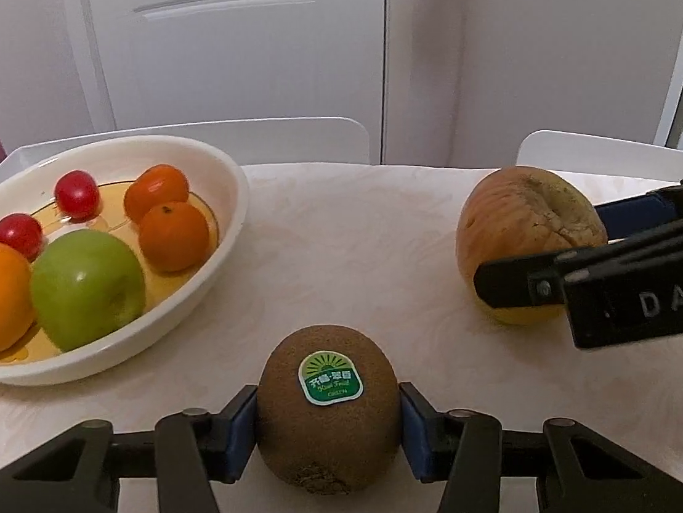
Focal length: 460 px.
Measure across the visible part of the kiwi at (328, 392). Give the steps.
True span ~ 5.3 cm
Opposite edges: (328, 325), (328, 494)
Apparent span = 494 - 325 = 169 px
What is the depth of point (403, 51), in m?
1.017
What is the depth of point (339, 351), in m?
0.139
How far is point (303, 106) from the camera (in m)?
1.130
